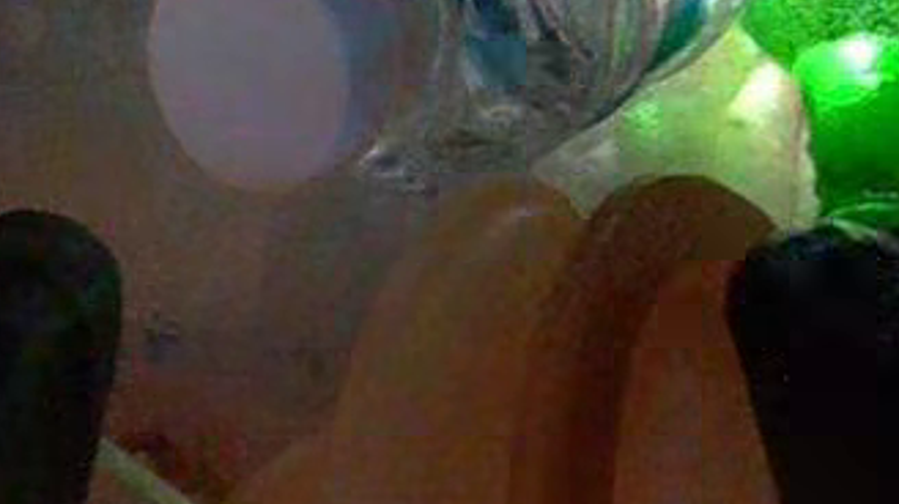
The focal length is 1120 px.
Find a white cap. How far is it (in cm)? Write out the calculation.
Location: (280, 53)
Edge pixels: (150, 40), (403, 73)
Apparent span = √((403 - 150)² + (73 - 40)²) = 255 px
True span ≈ 3.1 cm
Depth = focal length · true span / apparent span = 1120 · 3.1 / 255 = 13.6 cm
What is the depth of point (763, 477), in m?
0.09
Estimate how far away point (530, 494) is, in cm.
9.5
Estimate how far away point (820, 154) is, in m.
0.32
